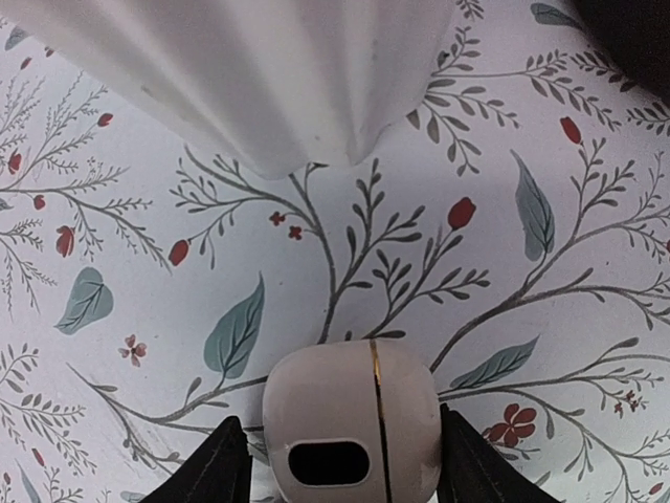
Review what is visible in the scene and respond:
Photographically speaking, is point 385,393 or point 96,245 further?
point 96,245

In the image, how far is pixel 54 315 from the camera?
0.105 meters

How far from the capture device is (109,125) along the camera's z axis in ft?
0.349

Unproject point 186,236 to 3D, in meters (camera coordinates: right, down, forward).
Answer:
(-0.045, -0.004, 0.102)

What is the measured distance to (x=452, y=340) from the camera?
0.095 meters

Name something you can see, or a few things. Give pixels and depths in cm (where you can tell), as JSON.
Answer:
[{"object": "vase", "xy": [251, 73]}, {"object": "charging case", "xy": [356, 403], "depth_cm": 7.9}]

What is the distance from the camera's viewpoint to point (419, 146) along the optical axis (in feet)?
0.322

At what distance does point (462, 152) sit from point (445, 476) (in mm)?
85

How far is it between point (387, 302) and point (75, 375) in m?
0.117

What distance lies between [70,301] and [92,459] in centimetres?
6.4

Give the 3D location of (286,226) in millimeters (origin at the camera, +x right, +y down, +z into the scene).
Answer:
(-14, -6, 100)

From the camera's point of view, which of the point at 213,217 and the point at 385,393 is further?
the point at 213,217

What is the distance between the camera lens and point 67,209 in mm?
106

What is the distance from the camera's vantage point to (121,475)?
101 mm

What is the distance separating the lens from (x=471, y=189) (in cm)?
9.7

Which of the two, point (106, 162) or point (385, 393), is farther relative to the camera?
point (106, 162)

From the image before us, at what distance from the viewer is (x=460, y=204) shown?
97 mm

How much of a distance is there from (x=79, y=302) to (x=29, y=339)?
0.038m
